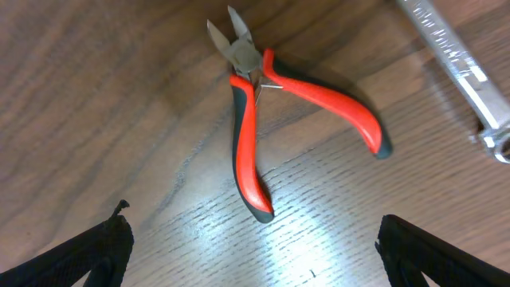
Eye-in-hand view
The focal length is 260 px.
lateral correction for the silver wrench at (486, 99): right
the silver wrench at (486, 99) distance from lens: 12.0 centimetres
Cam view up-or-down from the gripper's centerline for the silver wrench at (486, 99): up
